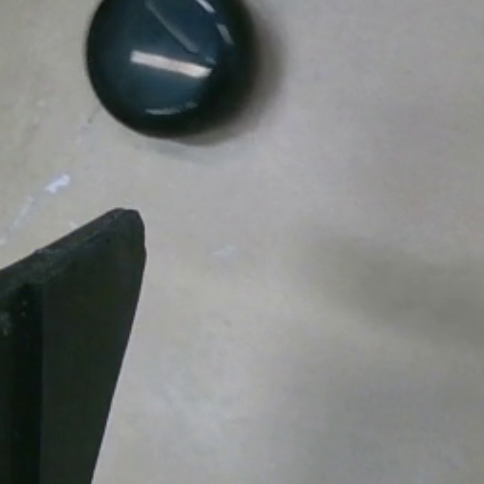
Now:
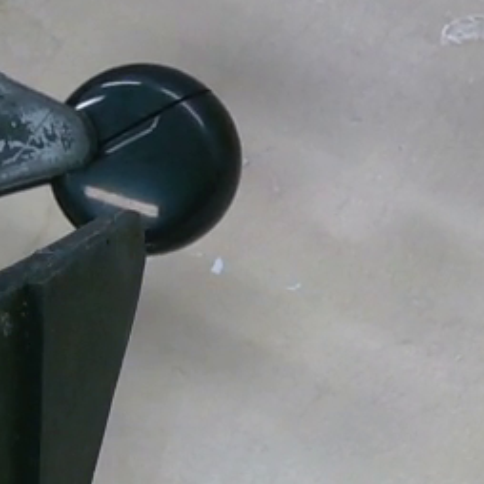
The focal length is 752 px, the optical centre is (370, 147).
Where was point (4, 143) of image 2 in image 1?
out of view
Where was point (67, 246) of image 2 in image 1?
on the gripper
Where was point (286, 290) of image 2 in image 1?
[214, 257]
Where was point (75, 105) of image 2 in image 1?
moved
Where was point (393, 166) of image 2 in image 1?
[341, 49]
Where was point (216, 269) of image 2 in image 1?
hidden
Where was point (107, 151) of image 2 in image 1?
moved
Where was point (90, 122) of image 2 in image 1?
moved
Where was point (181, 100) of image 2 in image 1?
moved
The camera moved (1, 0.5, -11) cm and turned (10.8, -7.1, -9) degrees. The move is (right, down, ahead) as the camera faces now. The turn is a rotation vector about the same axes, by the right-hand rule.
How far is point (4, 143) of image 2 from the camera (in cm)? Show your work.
In image 1: out of view, so can't triangulate
Depth by eye: about 17.5 cm
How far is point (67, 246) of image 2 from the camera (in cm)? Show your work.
In image 1: it moves with the camera, so can't triangulate
Depth by eye: about 12.1 cm
